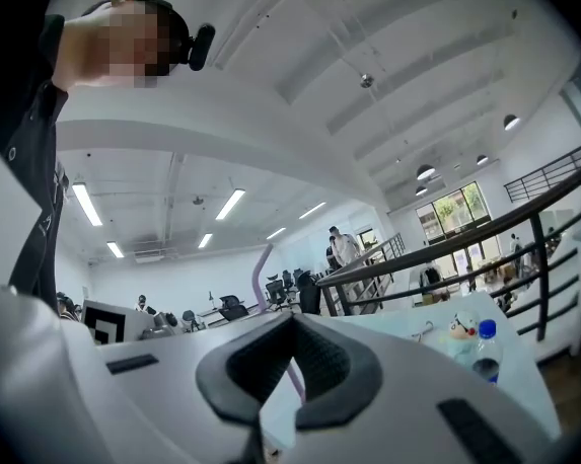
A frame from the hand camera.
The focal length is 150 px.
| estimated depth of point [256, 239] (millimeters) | 6372 |
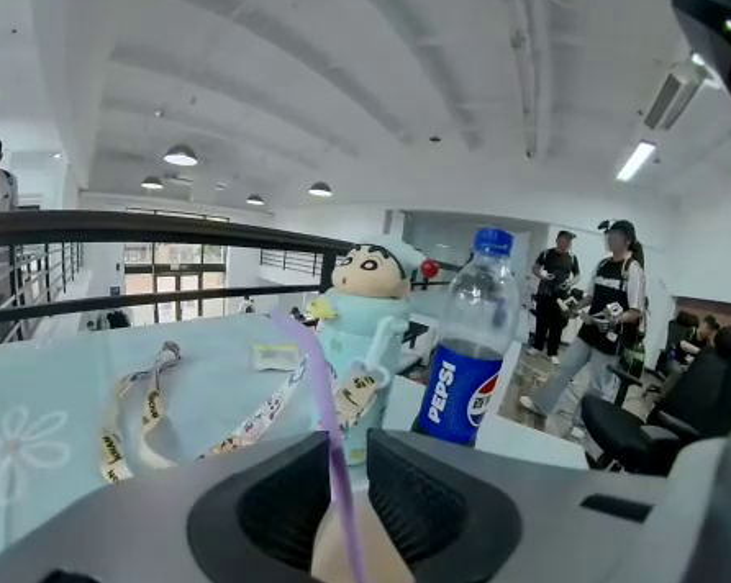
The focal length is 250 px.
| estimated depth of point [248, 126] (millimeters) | 4640 |
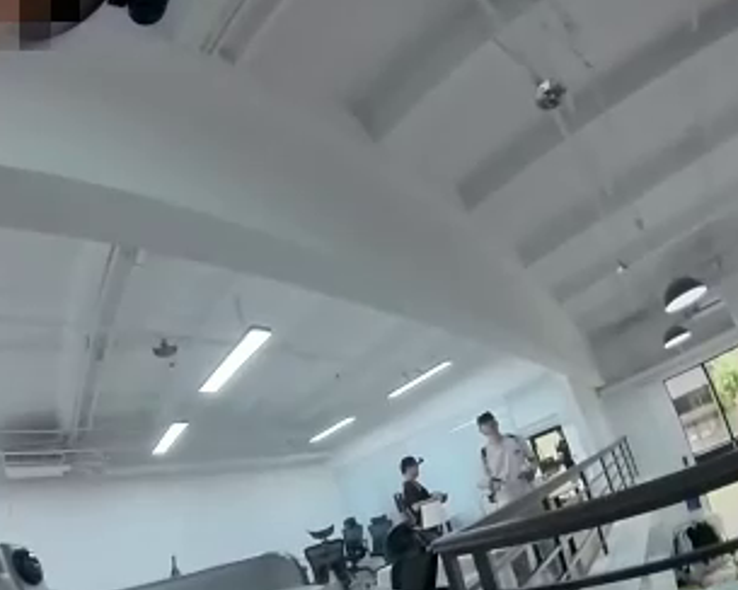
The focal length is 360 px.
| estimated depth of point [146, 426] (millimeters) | 5160 |
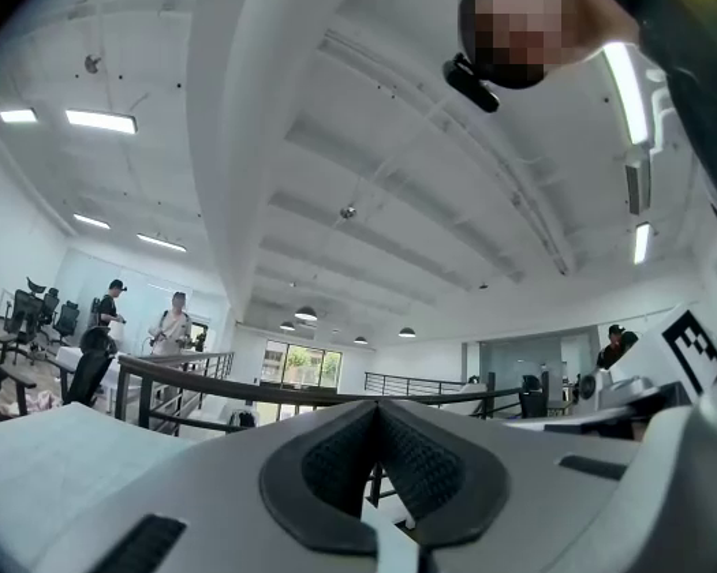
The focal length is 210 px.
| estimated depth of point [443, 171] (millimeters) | 2504 |
